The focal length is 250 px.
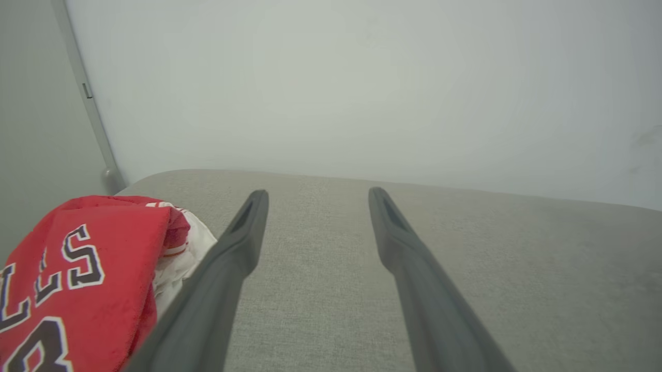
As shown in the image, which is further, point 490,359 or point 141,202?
point 141,202

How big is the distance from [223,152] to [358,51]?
0.420 meters

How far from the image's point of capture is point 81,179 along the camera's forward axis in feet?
1.986

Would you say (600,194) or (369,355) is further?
(600,194)

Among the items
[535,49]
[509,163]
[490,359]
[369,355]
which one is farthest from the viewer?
[509,163]

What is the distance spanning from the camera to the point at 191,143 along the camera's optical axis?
663 millimetres

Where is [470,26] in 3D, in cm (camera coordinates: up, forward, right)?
(31.3, 50.8, 29.2)

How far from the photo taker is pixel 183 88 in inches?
23.64

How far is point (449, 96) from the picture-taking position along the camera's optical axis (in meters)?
0.571

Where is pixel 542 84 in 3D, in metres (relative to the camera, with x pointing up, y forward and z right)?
(0.211, 0.546, 0.478)

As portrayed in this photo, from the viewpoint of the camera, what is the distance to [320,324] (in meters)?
0.218

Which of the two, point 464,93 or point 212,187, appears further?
point 464,93

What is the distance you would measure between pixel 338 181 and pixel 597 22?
636mm

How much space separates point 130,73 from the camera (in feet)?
1.942

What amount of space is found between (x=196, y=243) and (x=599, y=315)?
1.408ft

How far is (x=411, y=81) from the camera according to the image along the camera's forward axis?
0.562m

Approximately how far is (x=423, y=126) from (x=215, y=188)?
0.475 metres

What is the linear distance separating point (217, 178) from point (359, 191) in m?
0.257

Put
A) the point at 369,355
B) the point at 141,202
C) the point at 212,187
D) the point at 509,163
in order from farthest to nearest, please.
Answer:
the point at 509,163, the point at 212,187, the point at 141,202, the point at 369,355

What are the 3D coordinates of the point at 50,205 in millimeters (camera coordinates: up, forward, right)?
(-61, 531, -619)

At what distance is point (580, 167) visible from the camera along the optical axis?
62.3 centimetres

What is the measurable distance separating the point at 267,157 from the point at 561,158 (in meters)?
0.754

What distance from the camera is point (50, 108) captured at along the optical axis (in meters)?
0.521
